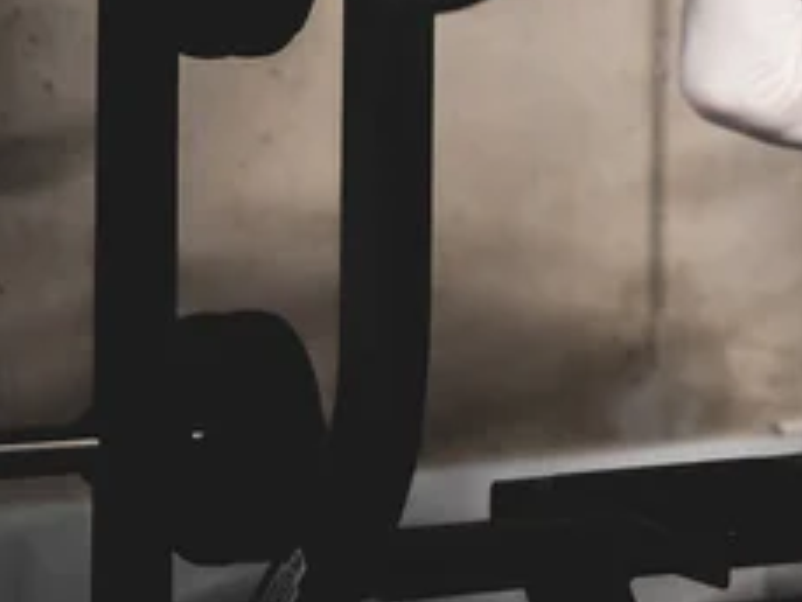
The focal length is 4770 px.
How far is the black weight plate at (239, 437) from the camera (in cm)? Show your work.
Opposite edges: (250, 309), (247, 563)
Real span ≈ 22.6 cm
Span in the image = sqrt((250 - 247)^2 + (563 - 309)^2) = 254 px
Depth = focal length * real span / span in the image = 4770 * 22.6 / 254 = 424.4 cm
